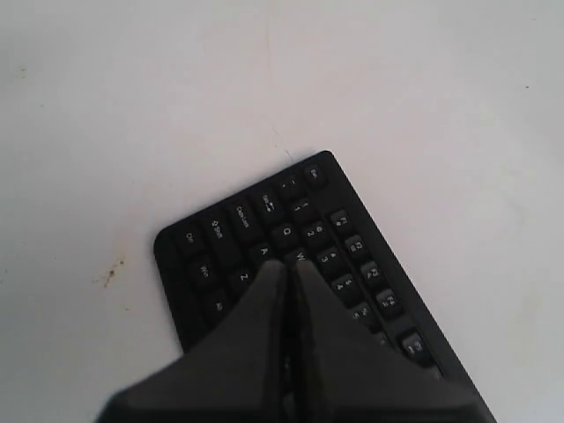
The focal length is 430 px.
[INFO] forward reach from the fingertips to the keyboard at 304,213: 16 cm
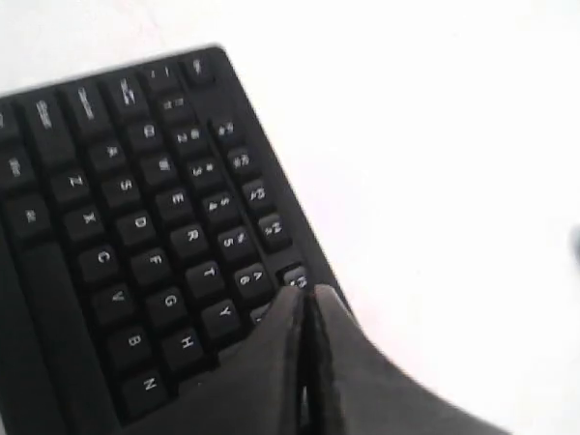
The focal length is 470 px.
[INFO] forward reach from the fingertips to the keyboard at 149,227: 10 cm
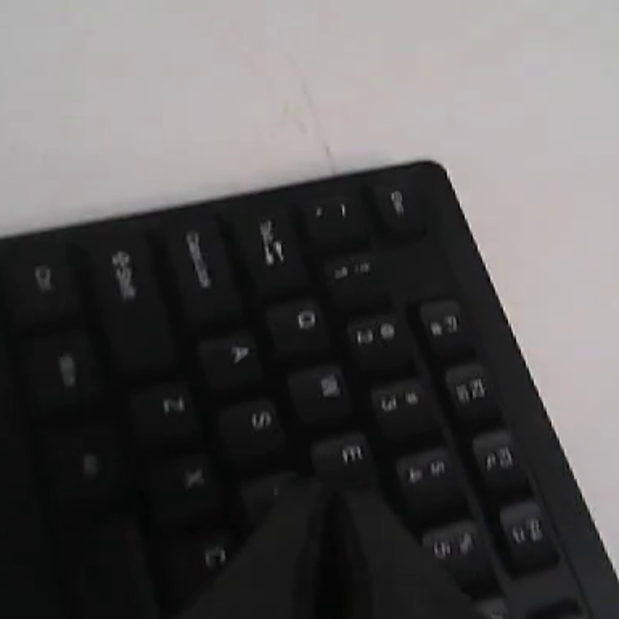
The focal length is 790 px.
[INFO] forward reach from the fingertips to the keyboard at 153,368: 7 cm
